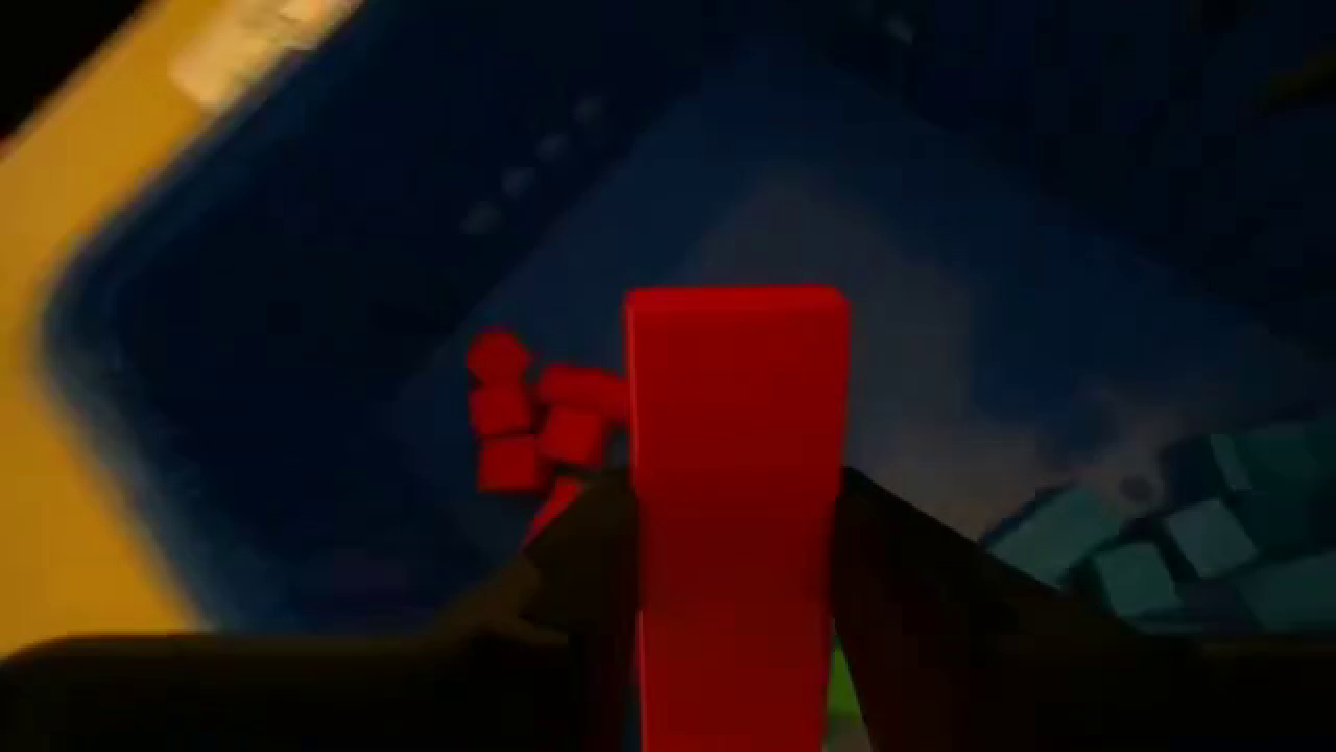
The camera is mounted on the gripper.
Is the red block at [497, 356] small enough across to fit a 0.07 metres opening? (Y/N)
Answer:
Y.
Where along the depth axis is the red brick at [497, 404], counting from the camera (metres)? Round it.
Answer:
0.40 metres.
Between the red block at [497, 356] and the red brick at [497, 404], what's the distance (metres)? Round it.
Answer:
0.04 metres.
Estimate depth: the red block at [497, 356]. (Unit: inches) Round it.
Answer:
17 inches.
